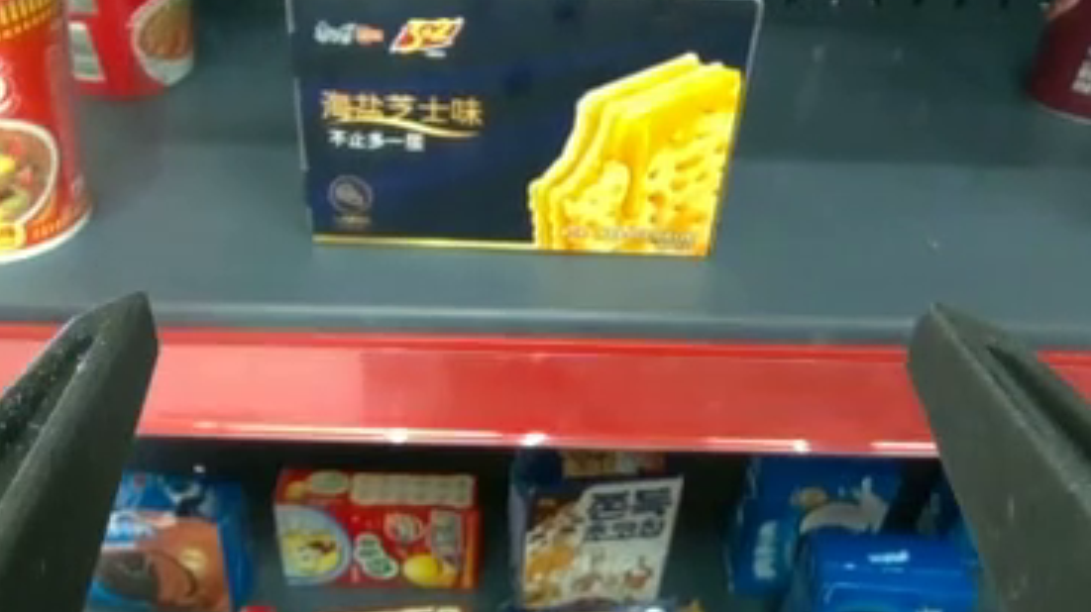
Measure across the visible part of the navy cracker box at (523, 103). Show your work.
Physical span ≈ 15.5 cm
Edge pixels: (294, 94), (743, 112)
Span in pixels = √((743 - 294)² + (112 - 94)²) = 449 px
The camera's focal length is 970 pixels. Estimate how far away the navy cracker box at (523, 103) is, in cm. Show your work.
Distance = focal length · physical span / span in pixels = 970 · 15.5 / 449 = 33.5 cm
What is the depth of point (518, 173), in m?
0.352
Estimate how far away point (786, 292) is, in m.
0.360
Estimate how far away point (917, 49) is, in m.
0.533
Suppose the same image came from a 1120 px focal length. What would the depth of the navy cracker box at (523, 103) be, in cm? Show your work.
Distance = focal length · physical span / span in pixels = 1120 · 15.5 / 449 = 38.7 cm
